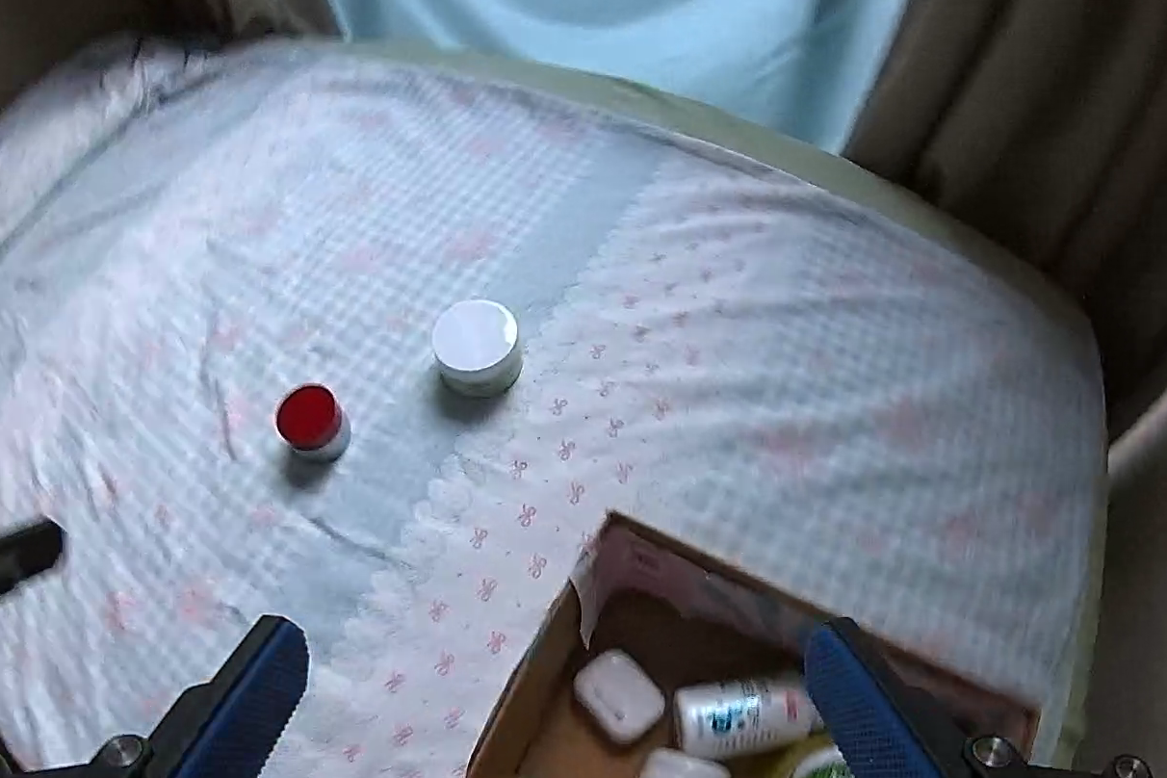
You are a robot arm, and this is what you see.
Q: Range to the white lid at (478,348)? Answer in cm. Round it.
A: About 45 cm.
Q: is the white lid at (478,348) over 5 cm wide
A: Yes.
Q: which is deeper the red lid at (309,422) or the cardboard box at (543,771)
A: The red lid.
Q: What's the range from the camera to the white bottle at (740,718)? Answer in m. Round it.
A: About 0.31 m.
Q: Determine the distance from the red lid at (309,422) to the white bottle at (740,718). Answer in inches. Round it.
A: About 15 in.
